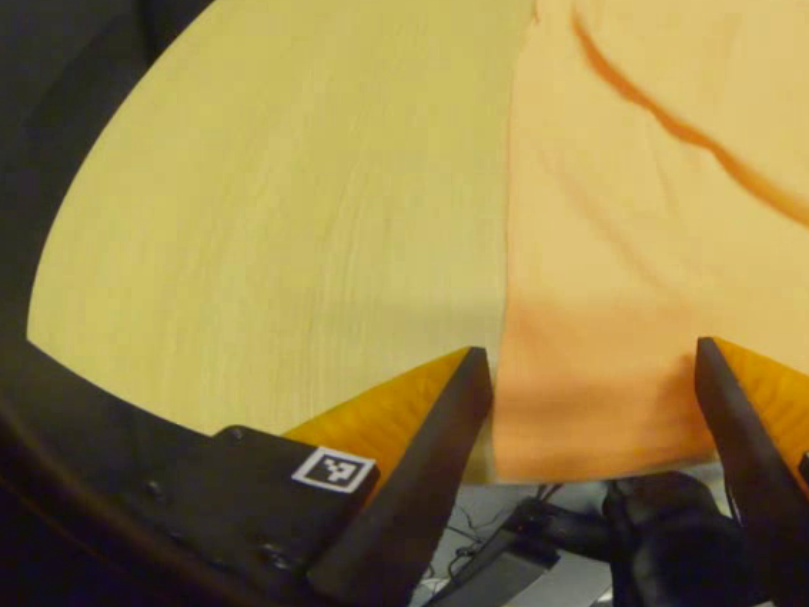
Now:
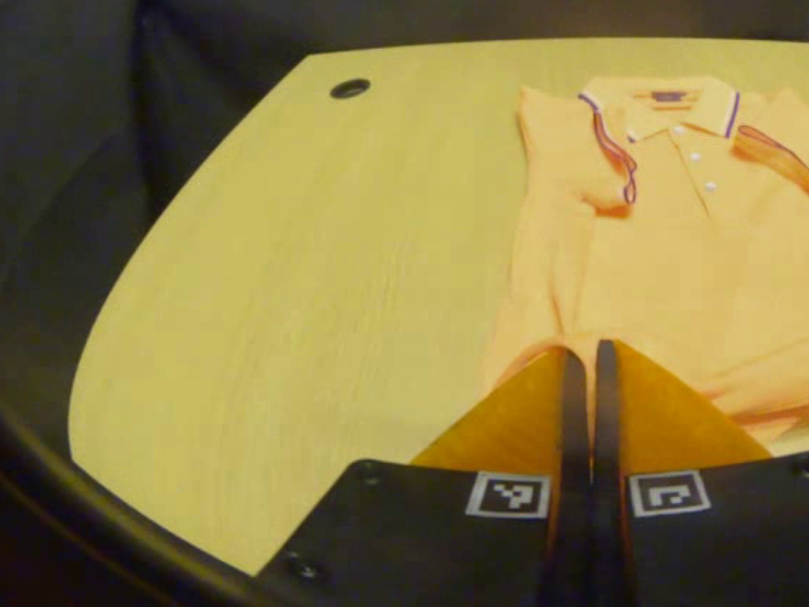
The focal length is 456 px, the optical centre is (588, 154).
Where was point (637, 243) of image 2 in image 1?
[646, 0]
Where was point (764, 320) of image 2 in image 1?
[764, 51]
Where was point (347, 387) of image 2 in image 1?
[379, 101]
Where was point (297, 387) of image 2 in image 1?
[325, 111]
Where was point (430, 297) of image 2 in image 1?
[462, 33]
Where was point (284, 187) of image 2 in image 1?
out of view
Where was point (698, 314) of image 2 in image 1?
[706, 42]
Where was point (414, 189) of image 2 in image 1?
out of view
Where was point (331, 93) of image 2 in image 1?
out of view
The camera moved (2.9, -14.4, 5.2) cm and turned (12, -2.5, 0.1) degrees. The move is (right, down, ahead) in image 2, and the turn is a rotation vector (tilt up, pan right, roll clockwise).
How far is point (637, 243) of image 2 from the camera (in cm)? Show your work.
Match in image 1: (646, 0)
Lens distortion: too large to triangulate
Depth by eye ≈ 33.2 cm
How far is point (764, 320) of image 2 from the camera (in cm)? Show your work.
Match in image 1: (764, 51)
Lens distortion: too large to triangulate
Depth by eye ≈ 26.6 cm
